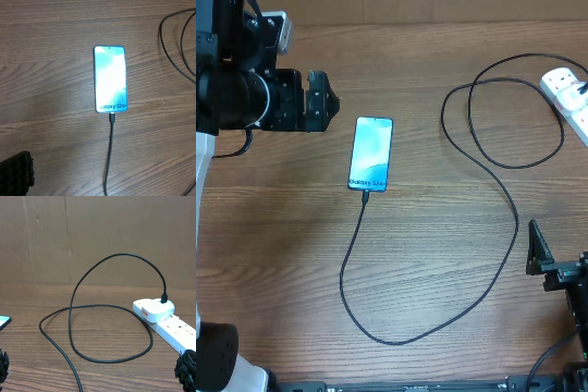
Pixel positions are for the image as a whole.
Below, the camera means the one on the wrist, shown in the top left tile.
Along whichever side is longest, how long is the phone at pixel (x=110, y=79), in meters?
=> 0.158 meters
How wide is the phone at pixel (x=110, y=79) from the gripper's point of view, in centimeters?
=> 7.7 centimeters
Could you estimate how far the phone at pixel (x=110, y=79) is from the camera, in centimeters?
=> 42.1 centimeters
